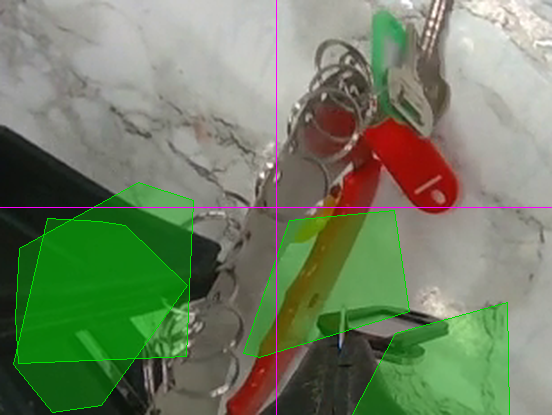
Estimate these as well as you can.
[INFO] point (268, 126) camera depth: 30.5 cm.
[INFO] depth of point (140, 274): 19.7 cm.
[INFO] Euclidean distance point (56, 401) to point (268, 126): 18.1 cm.
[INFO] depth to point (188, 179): 32.7 cm.
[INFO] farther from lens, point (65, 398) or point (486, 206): Point (65, 398).
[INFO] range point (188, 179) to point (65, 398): 13.2 cm.
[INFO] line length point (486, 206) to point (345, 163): 7.0 cm.
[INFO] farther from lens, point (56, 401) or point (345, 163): Point (56, 401).
